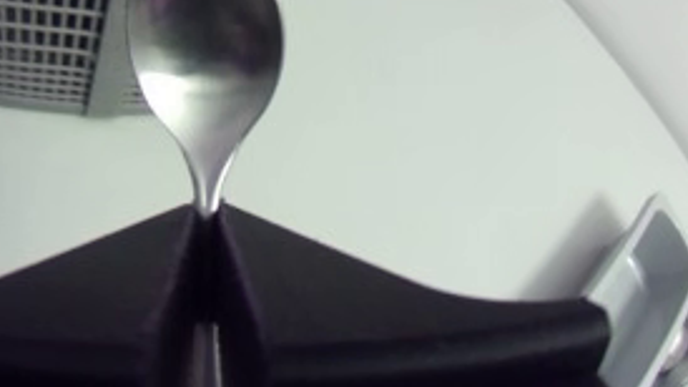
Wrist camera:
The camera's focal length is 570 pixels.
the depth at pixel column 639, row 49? 62.9cm
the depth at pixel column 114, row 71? 26.3cm
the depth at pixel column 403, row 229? 37.8cm
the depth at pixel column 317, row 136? 37.6cm
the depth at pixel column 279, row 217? 33.9cm
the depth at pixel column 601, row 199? 49.9cm
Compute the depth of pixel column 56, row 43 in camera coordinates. 23.9cm
